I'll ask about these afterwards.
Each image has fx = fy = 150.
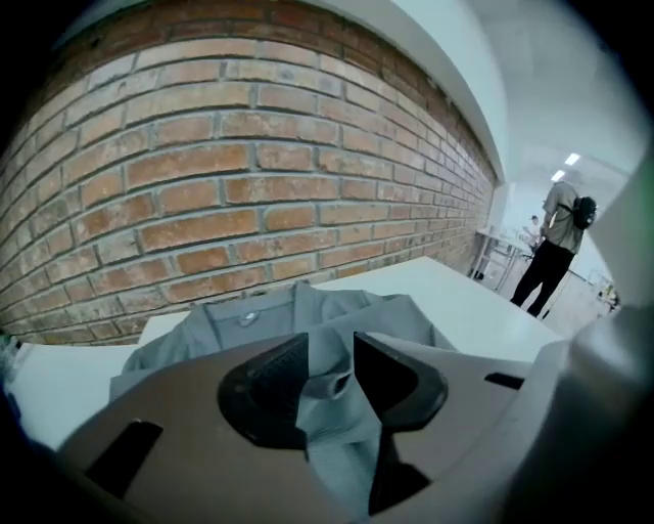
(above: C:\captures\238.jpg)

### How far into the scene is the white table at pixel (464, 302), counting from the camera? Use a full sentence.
The distance from the camera to the white table at pixel (464, 302) is 0.284 metres.

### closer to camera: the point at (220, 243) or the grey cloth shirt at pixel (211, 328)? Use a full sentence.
Out of the point at (220, 243) and the grey cloth shirt at pixel (211, 328), closest to the camera is the grey cloth shirt at pixel (211, 328).

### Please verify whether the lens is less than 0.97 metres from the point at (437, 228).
yes

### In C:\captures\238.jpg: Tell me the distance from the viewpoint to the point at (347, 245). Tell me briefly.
The depth of the point at (347, 245) is 0.414 metres.

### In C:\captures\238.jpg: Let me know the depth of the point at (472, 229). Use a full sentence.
From the lens, the point at (472, 229) is about 1.105 metres away.

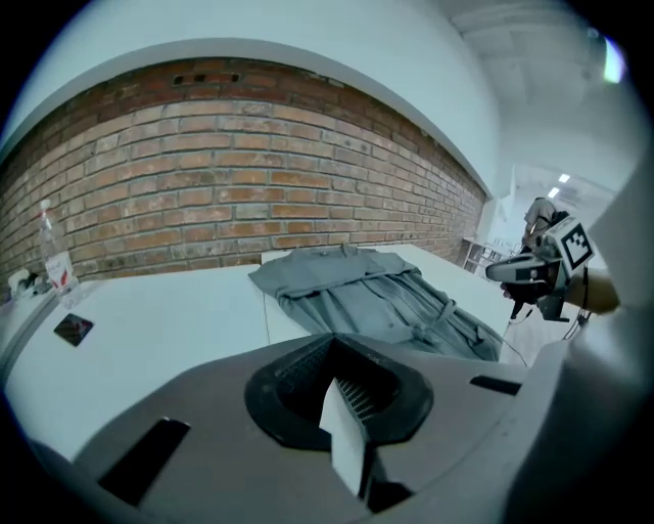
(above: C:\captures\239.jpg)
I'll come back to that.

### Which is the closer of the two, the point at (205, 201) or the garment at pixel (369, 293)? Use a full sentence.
Comparing the point at (205, 201) with the garment at pixel (369, 293), the nearer to the camera is the garment at pixel (369, 293).

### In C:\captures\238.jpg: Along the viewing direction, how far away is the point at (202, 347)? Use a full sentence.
The z-distance from the camera to the point at (202, 347) is 0.167 metres.

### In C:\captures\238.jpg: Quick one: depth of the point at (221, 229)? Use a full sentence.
The estimated depth of the point at (221, 229) from the camera is 0.246 metres.

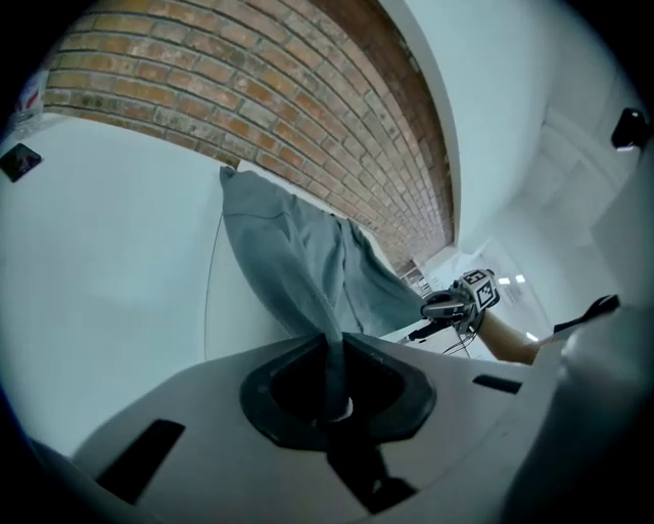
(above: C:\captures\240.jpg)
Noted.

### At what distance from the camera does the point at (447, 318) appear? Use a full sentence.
The image puts the point at (447, 318) at a depth of 0.308 metres.

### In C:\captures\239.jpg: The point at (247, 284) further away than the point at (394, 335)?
yes

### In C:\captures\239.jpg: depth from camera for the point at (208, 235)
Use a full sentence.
The point at (208, 235) appears at a camera distance of 0.440 metres.

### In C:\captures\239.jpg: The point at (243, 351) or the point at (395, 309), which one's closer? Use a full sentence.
Of the point at (395, 309) and the point at (243, 351), the shallower in depth is the point at (243, 351).

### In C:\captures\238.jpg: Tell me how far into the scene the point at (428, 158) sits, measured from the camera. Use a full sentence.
Seen from the camera, the point at (428, 158) lies at a depth of 0.451 metres.

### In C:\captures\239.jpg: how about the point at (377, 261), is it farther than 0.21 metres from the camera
yes

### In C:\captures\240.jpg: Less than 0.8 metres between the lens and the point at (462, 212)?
no

